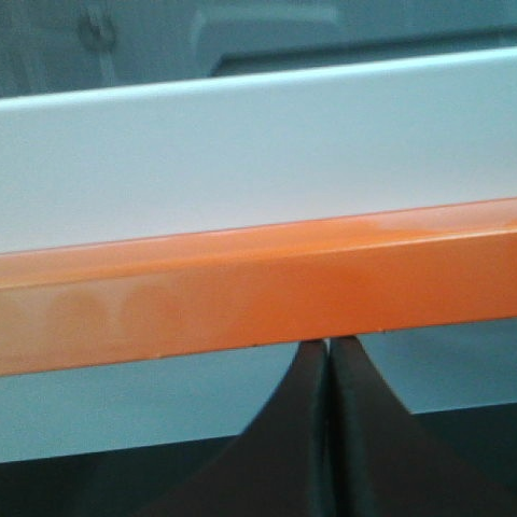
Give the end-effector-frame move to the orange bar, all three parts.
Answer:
4.5 cm left, 1.8 cm up and 0.2 cm back
